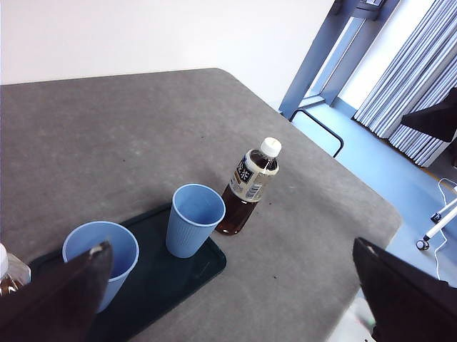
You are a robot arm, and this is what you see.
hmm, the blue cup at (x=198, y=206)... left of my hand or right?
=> For the blue cup at (x=198, y=206), it's left.
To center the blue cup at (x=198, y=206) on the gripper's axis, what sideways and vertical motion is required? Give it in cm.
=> Move 6.1 cm left and 17.9 cm down.
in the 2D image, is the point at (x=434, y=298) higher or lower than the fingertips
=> In the 2D image, the point at (x=434, y=298) appears lower than the fingertips.
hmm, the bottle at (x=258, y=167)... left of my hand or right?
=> For the bottle at (x=258, y=167), it's right.
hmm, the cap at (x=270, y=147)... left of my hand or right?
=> For the cap at (x=270, y=147), it's right.
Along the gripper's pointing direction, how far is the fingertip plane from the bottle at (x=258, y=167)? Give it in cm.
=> Around 39.6 cm forward.
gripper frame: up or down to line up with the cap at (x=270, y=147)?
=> For pointing at the cap at (x=270, y=147), the required vertical shift in the gripper's frame is down.
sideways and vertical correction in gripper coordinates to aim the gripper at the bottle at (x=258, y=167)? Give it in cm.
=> The gripper should go 3.9 cm right and 10.8 cm down.
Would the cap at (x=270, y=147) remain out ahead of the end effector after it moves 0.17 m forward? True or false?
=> True.
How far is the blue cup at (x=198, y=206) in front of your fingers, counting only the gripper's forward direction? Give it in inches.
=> Something like 15.4 in.
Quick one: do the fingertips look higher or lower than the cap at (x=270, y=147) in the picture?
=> The fingertips are lower in the picture.
